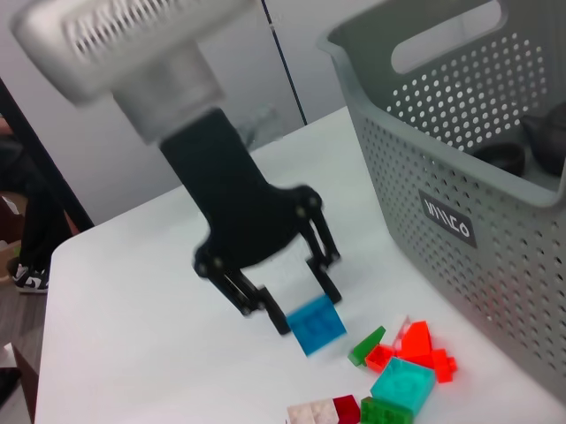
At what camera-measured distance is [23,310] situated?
2208mm

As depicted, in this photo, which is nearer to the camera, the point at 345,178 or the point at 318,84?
the point at 345,178

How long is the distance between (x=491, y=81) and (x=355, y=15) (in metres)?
0.151

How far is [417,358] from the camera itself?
366 mm

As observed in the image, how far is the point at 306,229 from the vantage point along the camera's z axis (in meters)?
0.365

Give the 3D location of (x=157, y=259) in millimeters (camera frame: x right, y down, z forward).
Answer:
(-150, 50, 617)

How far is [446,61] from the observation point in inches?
18.57

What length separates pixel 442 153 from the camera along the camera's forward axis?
11.07 inches

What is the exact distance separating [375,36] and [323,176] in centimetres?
22.7

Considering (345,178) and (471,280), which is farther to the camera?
(345,178)

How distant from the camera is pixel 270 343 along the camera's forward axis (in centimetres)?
44.1

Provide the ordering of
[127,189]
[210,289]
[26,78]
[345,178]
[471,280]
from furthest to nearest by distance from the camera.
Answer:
[127,189] > [26,78] > [345,178] > [210,289] > [471,280]

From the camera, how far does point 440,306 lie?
40.9cm

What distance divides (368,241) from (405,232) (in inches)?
3.44

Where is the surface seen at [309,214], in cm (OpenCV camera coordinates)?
(1.4, -0.1, 36.1)

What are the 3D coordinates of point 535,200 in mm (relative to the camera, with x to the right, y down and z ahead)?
(103, -6, 225)

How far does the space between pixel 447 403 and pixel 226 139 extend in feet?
0.707

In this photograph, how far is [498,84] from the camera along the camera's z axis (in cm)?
49.5

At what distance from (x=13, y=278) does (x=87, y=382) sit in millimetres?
2218

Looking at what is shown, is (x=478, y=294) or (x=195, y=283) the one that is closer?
(x=478, y=294)

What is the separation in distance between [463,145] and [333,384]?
0.263 meters

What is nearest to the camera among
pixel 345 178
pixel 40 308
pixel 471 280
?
pixel 471 280

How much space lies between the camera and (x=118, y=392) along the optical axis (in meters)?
0.457
